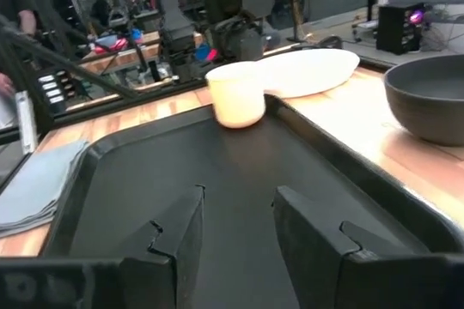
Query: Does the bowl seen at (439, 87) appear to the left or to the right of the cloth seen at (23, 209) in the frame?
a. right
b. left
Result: a. right
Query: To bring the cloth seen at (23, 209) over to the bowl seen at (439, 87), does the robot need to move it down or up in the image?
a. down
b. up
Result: b. up
